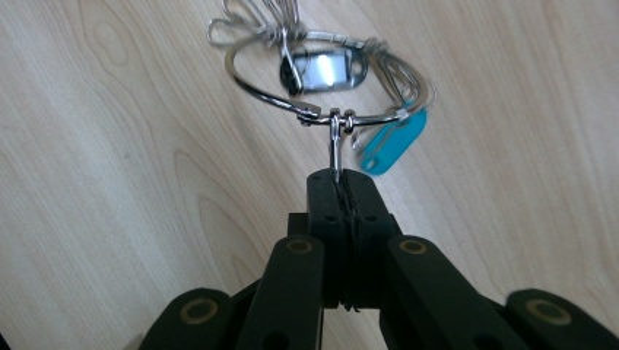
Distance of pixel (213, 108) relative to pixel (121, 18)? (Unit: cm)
6.6 cm

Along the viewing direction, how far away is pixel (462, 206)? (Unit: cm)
18.3 cm

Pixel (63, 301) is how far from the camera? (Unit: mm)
174 mm

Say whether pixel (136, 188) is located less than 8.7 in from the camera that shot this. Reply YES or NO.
YES

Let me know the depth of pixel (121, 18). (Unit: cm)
16.4 cm

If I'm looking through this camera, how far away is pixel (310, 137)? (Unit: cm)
17.5 cm

